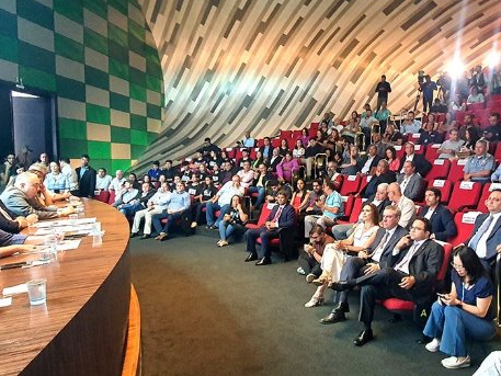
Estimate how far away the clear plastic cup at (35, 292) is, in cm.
127.1
